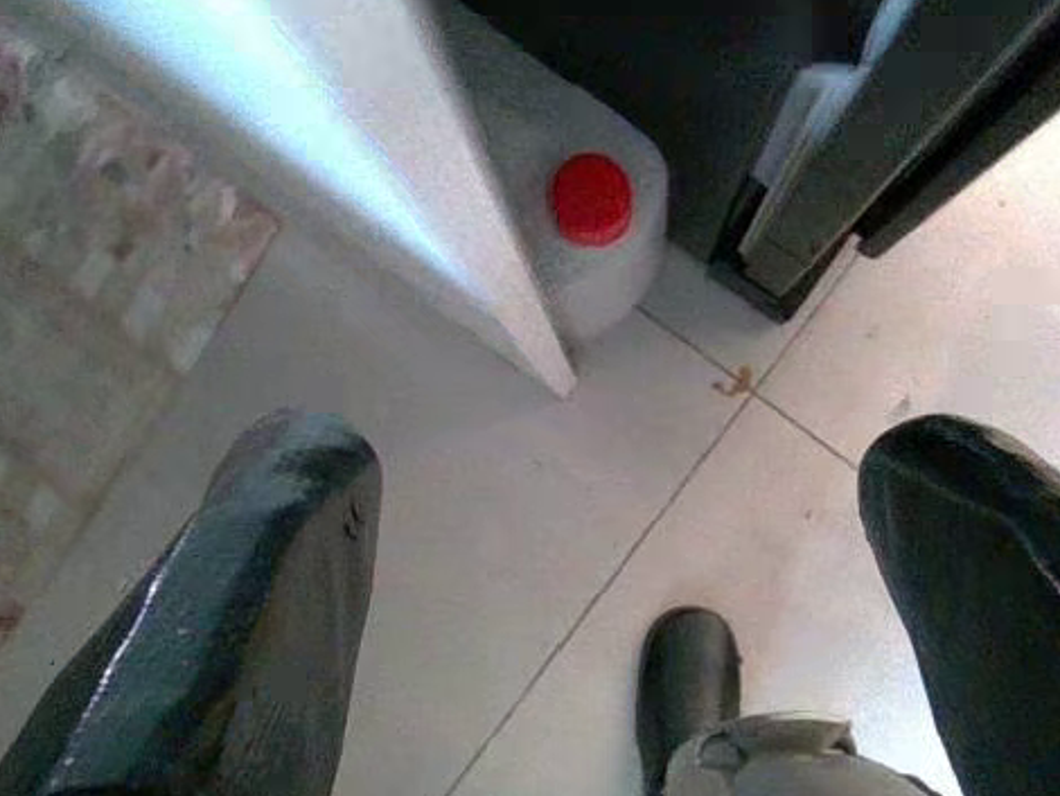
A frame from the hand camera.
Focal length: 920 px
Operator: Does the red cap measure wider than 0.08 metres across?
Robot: no
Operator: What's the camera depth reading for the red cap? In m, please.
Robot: roughly 0.446 metres
